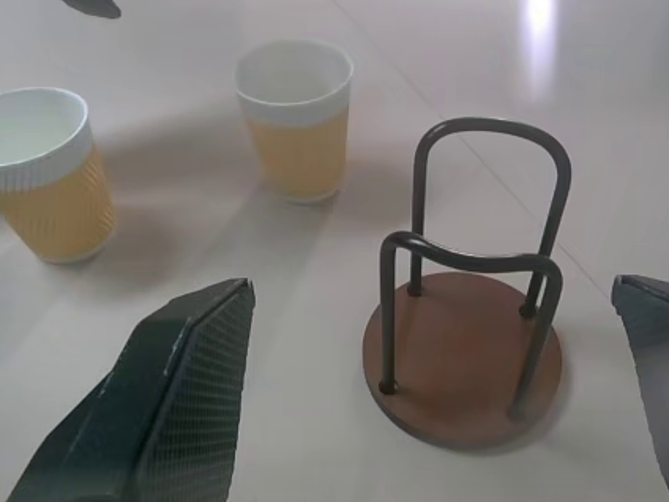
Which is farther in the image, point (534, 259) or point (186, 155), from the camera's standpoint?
point (186, 155)

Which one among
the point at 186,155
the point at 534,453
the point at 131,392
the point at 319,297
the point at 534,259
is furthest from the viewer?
the point at 186,155

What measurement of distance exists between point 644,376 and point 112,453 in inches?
2.91

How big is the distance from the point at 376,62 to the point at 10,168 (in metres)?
0.315

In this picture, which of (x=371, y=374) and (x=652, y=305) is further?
(x=371, y=374)

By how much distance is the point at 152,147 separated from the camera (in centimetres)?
46.1

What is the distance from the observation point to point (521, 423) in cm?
29.6

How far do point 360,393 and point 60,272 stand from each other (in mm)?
200

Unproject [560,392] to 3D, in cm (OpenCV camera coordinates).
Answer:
(11.6, 7.3, 31.3)

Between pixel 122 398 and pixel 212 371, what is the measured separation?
15 mm

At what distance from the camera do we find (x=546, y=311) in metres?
0.244

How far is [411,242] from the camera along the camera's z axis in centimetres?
23.3

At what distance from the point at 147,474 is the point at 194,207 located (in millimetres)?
367

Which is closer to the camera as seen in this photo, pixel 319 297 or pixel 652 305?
pixel 652 305

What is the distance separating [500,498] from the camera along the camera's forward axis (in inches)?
11.00

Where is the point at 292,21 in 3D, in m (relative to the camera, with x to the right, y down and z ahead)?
(-0.039, -0.219, 0.593)

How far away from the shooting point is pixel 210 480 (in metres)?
0.080

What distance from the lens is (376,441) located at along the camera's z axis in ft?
0.990

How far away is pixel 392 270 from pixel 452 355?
0.092 metres

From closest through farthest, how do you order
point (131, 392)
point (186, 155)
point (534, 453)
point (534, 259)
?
point (131, 392)
point (534, 259)
point (534, 453)
point (186, 155)

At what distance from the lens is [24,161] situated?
1.074 feet

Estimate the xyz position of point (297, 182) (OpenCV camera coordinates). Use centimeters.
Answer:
(-2.4, -4.5, 40.7)

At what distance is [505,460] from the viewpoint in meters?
0.291
